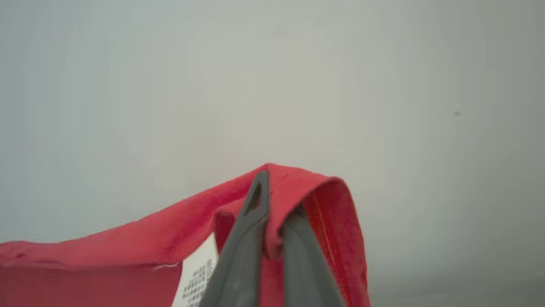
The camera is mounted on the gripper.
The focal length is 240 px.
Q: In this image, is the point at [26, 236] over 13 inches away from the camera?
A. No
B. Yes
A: B
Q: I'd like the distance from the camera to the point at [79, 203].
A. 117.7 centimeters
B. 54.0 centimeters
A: B
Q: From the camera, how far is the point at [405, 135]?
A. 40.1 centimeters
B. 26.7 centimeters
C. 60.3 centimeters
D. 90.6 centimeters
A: A
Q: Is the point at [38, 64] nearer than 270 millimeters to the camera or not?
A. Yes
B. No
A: B
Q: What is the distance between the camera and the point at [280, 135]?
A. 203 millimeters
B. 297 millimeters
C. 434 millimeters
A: C
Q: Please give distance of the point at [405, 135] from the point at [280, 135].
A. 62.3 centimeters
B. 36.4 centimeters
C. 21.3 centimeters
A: C
